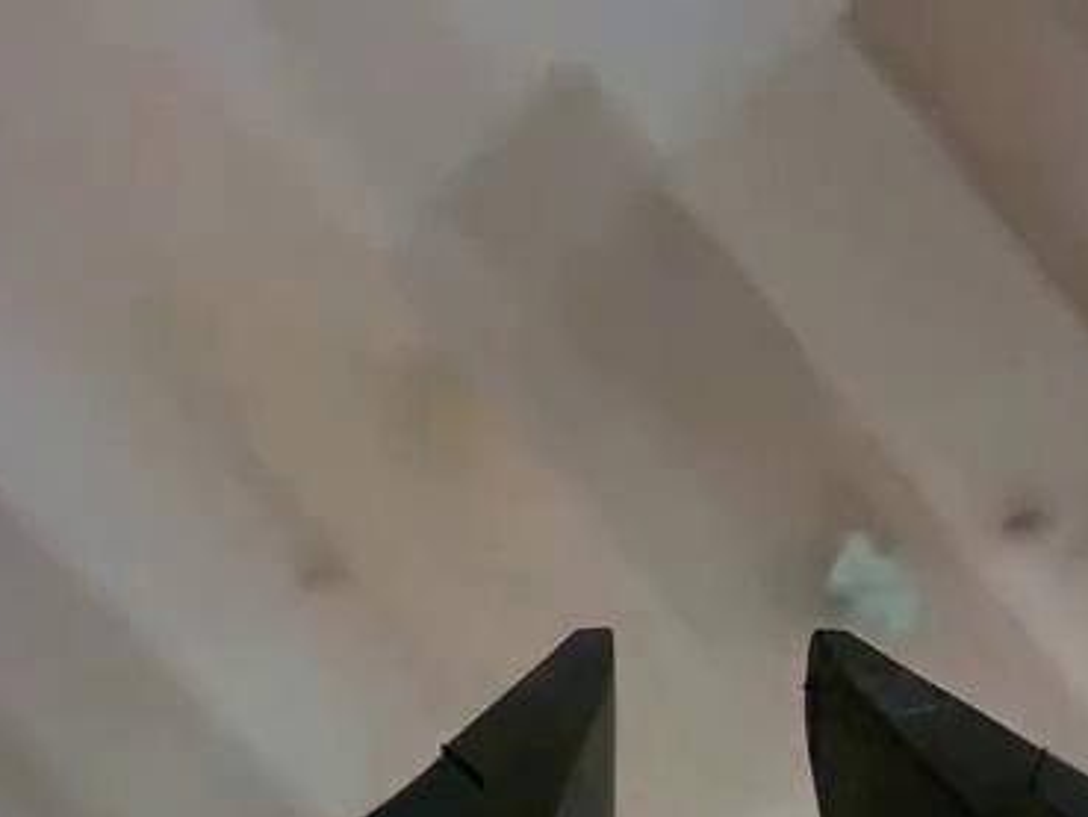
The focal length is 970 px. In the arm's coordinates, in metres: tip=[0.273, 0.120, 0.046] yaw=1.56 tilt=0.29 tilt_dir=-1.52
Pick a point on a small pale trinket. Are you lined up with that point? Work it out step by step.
Small pale trinket: pixel (874, 588)
Spot straight below the gripper: (800, 533)
Error right in the image: about 0.012 m
Error up in the image: about -0.008 m
Image right, in the arm's axes = (cos(yaw), sin(yaw)) = (cos(1.56), sin(1.56)) = (0.011, 1.000)
Image up, in the arm's axes = (-sin(yaw), cos(yaw)) = (-1.000, 0.011)
Move = error right * image right + error up * image up = 0.012 * (0.011, 1.000) + (-0.008) * (-1.000, 0.011) = (0.008, 0.012) m
Target = tip + move = (0.273, 0.120) + (0.008, 0.012) = (0.281, 0.132) m
Length of the move = sqrt(0.008^2 + 0.012^2) = 0.014 m
Lined up (within 0.02 m)? 0.014 < 0.02, so yes
